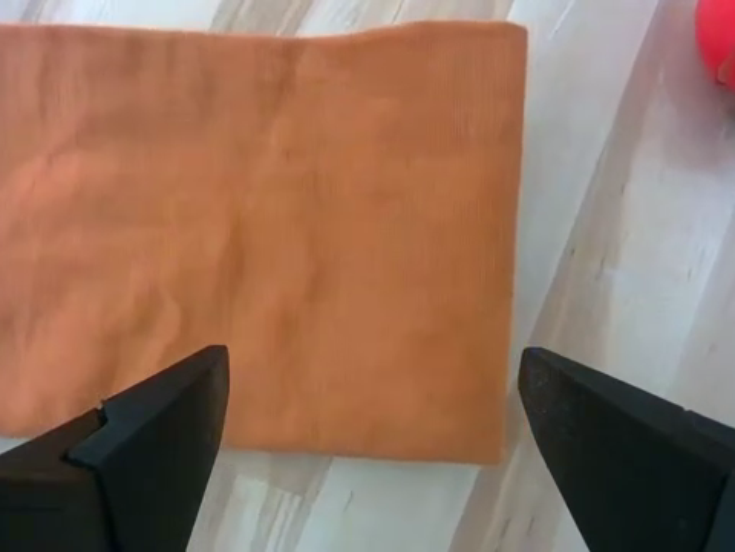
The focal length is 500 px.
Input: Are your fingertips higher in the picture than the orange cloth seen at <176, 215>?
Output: no
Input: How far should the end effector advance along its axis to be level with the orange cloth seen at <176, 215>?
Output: 5cm
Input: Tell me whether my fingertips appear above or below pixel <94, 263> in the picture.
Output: below
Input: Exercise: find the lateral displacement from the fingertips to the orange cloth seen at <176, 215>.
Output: 6cm left
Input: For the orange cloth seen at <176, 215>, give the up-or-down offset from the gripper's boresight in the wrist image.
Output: 2cm up
